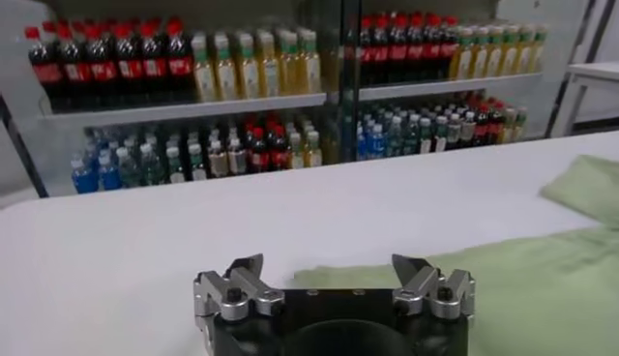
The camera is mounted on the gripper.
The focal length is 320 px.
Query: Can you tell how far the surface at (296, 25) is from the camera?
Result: 127.8 cm.
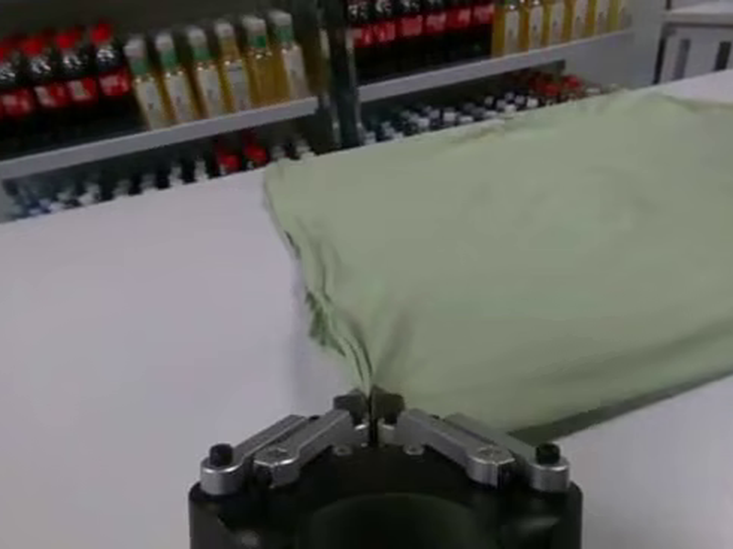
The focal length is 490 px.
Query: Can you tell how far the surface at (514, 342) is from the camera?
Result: 29.2 cm.
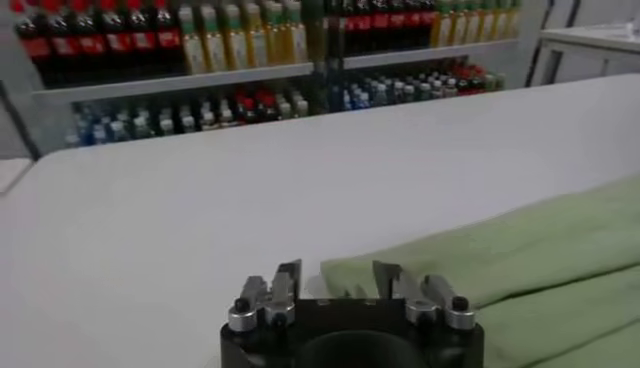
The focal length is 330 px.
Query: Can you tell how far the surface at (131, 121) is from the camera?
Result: 117.8 cm.
